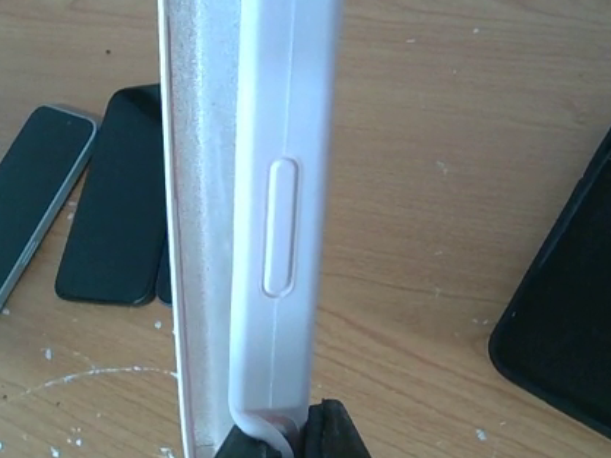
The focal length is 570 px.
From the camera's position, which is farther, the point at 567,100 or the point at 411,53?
the point at 411,53

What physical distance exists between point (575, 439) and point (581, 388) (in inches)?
0.79

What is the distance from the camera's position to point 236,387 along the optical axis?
79 millimetres

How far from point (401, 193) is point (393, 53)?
0.09 meters

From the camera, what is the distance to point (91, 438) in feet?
0.97

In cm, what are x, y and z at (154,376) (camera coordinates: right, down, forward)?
(-8.0, 7.8, 29.9)

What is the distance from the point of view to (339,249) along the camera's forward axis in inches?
11.54

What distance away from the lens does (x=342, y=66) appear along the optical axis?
0.34 metres

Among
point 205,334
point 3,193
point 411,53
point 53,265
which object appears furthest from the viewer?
point 3,193

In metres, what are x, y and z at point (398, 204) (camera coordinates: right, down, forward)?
(0.047, -0.013, 0.292)

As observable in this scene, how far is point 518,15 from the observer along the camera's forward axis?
0.31m

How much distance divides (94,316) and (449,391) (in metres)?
0.20

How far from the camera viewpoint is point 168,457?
279 millimetres

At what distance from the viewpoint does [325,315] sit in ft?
0.92

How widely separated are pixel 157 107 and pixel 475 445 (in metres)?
0.27

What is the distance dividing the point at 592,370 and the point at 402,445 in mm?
83

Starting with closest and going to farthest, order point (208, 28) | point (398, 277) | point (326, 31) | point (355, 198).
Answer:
point (326, 31) < point (208, 28) < point (398, 277) < point (355, 198)

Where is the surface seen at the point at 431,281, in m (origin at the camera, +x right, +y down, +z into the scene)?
(0.059, 0.025, 0.271)

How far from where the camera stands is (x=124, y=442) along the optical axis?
290 millimetres

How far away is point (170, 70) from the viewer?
0.426 ft

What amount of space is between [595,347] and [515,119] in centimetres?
11.7

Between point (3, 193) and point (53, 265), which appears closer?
point (53, 265)

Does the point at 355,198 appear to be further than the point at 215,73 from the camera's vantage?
Yes
